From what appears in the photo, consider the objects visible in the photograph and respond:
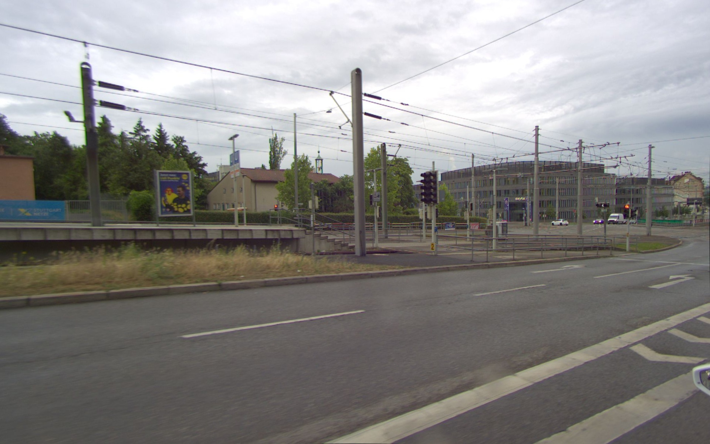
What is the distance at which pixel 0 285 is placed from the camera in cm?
680

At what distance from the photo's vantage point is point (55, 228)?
38.4 feet

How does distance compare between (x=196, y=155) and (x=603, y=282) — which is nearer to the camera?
(x=603, y=282)

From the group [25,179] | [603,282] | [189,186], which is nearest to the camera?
[603,282]

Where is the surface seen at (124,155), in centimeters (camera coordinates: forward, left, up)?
(3950, 2534, 724)

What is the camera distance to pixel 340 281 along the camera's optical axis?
9542mm

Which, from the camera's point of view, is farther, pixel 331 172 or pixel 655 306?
pixel 331 172

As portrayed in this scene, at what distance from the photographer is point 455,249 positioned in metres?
18.0

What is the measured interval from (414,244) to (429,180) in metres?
5.32

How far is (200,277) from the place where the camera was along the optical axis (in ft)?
27.6

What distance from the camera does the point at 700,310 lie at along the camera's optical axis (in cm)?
670

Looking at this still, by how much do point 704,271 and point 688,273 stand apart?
37.5 inches

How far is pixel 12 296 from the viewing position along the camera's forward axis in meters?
6.24

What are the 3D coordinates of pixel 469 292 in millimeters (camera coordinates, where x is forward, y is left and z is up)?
(8196, -2506, -1461)

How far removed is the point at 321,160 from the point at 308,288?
5900cm

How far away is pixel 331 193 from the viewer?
59565 mm

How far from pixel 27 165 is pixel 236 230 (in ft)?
113

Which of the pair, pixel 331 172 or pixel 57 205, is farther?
pixel 331 172

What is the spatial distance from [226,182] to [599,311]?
53991 mm

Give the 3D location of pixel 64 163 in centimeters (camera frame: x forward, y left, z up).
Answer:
(4959, 3990, 797)

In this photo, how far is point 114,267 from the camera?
8.14 metres

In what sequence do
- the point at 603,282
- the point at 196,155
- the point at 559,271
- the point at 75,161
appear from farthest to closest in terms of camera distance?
the point at 196,155 → the point at 75,161 → the point at 559,271 → the point at 603,282

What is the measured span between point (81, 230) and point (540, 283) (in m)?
14.3
